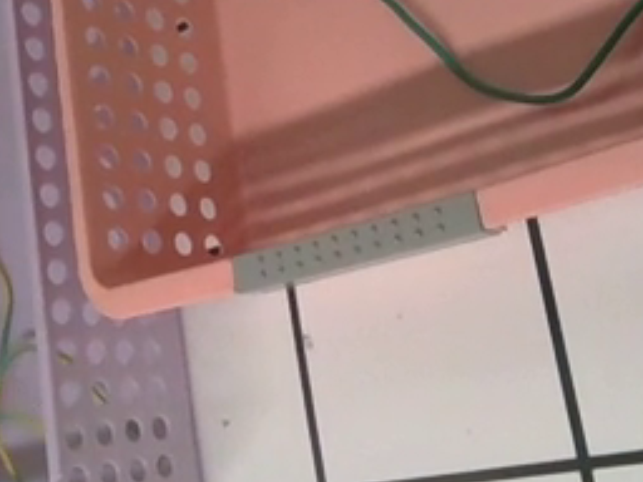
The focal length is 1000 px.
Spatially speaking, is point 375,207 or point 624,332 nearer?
point 624,332

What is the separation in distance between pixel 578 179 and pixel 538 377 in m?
0.107

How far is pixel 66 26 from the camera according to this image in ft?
1.120

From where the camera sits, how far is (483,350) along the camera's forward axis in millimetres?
334

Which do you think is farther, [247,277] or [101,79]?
[101,79]

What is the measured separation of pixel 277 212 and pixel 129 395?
9.0 cm

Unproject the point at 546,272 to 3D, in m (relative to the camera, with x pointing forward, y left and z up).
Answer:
(0.323, -0.072, -0.010)

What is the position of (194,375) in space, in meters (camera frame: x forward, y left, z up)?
(0.405, 0.052, -0.055)

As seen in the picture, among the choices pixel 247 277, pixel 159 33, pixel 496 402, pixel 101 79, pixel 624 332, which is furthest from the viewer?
pixel 159 33

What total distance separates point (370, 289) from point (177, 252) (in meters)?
0.071

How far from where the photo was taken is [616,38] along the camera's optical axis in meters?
0.309

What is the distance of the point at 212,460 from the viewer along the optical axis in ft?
1.302

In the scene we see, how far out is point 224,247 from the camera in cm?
38.0

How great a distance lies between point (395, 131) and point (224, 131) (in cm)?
7.7

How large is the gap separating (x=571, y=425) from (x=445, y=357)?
0.048m

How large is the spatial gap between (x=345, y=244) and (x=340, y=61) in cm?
12.3

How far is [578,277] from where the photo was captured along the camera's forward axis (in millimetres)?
317

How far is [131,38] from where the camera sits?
36.6cm

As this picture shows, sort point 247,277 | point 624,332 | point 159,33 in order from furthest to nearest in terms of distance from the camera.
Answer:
point 159,33 → point 624,332 → point 247,277

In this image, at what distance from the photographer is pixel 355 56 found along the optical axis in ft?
1.204

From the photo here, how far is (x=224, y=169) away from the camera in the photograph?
39.0 cm

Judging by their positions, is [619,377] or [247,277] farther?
[619,377]

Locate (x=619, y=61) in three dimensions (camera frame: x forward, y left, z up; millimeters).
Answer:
(310, -92, 56)
